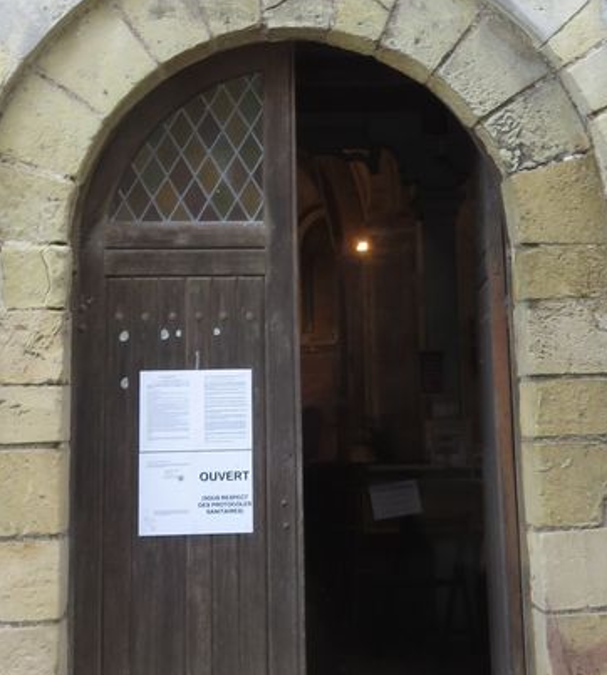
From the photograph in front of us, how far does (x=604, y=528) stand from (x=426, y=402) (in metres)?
6.34

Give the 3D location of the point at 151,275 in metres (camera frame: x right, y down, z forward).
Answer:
(-0.58, -0.24, 3.78)

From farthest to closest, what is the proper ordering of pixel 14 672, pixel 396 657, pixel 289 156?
pixel 396 657 → pixel 289 156 → pixel 14 672

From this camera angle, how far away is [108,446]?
368 cm

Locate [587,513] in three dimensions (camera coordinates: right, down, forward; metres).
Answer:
(0.99, 0.61, 3.51)

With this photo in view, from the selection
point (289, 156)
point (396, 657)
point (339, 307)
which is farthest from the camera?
point (339, 307)

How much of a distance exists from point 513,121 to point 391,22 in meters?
0.58

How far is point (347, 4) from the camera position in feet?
12.1

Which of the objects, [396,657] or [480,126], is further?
[396,657]

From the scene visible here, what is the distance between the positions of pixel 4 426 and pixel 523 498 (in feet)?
6.15

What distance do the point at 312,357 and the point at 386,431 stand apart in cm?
345

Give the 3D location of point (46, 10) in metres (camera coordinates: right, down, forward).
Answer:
(-0.91, -1.15, 3.50)

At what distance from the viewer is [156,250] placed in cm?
379

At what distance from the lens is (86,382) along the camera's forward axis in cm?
370

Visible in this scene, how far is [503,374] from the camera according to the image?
3.87 m

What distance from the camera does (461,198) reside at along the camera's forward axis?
9172 millimetres

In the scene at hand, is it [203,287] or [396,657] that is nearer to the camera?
[203,287]

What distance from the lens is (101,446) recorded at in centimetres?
368

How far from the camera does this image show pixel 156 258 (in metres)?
3.79

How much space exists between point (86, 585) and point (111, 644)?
23 cm

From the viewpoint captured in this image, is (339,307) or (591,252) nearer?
(591,252)

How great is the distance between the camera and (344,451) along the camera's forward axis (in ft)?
39.2

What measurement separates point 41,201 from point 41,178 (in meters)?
0.08
